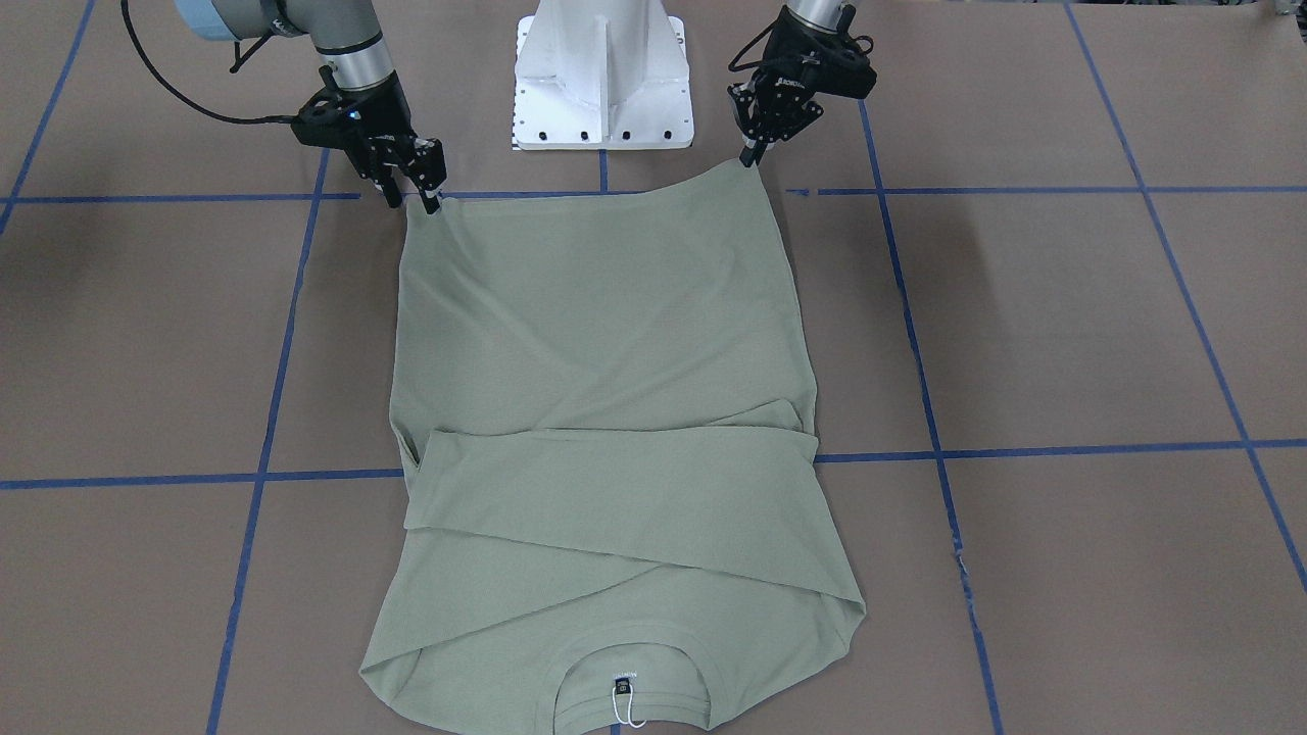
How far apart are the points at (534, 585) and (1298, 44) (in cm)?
151.4
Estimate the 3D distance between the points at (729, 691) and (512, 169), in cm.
73.8
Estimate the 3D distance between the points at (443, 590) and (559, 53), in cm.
74.3
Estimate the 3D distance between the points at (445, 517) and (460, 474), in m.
0.05
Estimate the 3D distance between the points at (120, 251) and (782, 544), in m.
0.92
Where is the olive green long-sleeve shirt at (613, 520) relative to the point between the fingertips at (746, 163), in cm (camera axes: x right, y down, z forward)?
-16.4, 43.3, -9.7
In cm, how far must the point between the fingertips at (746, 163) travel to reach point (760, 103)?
8.8
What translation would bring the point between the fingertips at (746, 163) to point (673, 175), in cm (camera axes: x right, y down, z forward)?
-9.1, -1.9, 11.9
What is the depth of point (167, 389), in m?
0.84
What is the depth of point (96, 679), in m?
0.72
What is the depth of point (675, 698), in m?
0.73
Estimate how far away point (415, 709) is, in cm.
70.5
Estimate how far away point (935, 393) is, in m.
0.89
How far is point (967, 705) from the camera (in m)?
0.73
